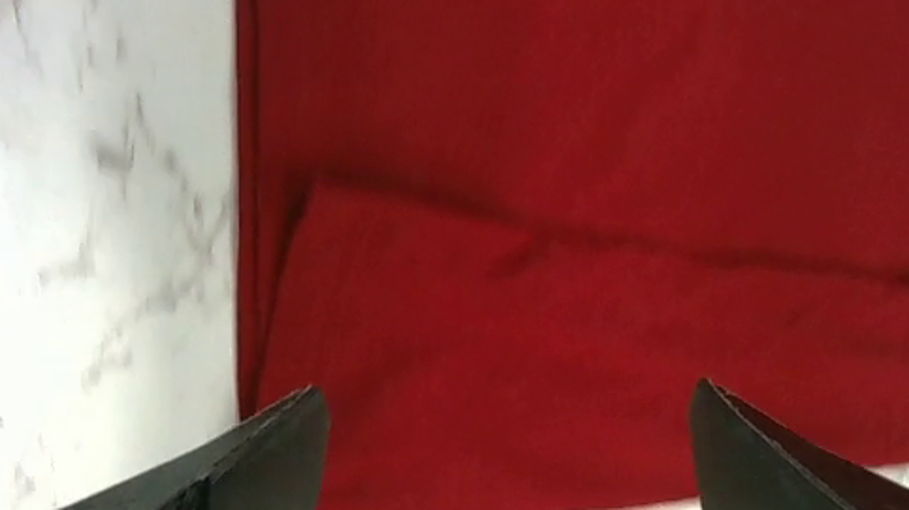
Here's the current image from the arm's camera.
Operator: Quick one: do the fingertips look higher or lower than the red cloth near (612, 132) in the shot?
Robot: lower
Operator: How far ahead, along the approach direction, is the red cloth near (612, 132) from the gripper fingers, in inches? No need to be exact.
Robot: about 7 inches
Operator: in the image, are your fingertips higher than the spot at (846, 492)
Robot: yes
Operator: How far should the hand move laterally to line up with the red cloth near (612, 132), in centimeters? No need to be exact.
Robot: right by 4 centimeters
